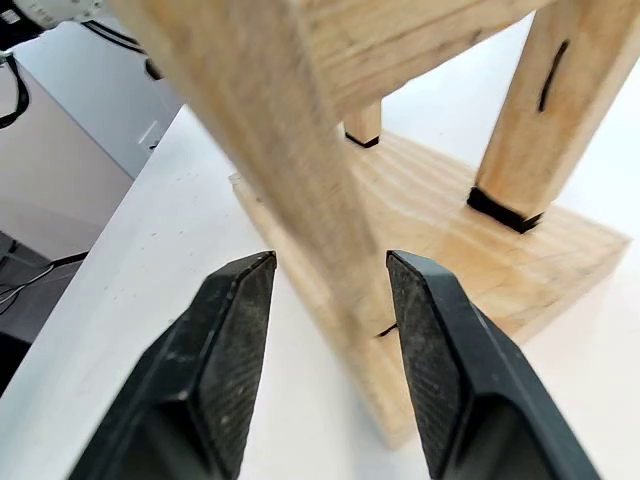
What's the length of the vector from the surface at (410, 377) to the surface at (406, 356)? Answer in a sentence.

A string stretched from the surface at (410, 377) to the surface at (406, 356) would measure 0.5cm.

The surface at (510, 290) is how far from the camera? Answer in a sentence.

The surface at (510, 290) has a depth from the camera of 15.3cm.

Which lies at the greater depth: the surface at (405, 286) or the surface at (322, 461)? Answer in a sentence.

Measured from the camera, the farther of the surface at (405, 286) and the surface at (322, 461) is the surface at (322, 461).

